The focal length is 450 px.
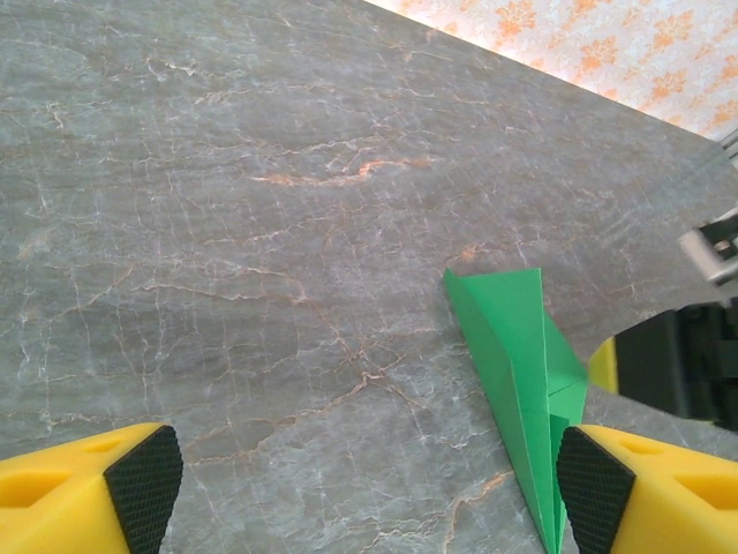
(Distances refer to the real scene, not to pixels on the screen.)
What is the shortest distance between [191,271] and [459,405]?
0.198 metres

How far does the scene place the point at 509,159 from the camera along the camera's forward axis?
1.583ft

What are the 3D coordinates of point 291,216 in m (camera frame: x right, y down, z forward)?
(-0.053, -0.045, 0.335)

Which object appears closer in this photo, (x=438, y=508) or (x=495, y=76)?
(x=438, y=508)

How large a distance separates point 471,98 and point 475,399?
1.163 ft

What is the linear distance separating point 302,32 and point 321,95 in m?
0.090

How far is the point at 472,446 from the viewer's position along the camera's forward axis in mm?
299

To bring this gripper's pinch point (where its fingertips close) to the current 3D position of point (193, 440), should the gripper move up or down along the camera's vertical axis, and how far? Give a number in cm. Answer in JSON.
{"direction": "down", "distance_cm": 5.1}

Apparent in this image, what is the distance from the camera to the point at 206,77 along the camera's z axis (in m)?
0.373

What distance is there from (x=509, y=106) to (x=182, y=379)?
476mm

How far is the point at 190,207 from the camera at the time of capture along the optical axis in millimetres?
307

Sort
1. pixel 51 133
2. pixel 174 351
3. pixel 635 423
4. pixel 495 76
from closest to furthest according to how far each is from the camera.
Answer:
pixel 174 351 < pixel 51 133 < pixel 635 423 < pixel 495 76

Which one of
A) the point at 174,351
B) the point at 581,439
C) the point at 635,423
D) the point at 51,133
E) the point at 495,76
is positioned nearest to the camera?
the point at 581,439

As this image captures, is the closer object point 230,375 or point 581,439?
point 581,439

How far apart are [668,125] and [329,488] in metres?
0.763

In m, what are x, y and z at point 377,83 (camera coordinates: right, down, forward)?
(0.014, -0.198, 0.460)

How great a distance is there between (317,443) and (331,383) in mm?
37

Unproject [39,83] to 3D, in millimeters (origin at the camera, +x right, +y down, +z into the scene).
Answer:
(-223, -134, 310)

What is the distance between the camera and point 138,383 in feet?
0.793

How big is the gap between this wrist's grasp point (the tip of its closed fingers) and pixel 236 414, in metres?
0.180

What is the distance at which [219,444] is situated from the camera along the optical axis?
242mm

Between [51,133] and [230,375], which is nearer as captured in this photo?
[230,375]

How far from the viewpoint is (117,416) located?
9.08 inches

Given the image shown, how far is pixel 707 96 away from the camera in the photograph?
711 mm

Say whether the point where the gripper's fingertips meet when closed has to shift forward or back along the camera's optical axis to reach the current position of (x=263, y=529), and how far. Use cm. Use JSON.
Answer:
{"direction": "forward", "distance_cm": 13.7}

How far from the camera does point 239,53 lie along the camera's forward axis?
40.3 centimetres

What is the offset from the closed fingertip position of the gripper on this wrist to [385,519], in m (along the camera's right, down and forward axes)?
(0.011, 0.102, 0.162)
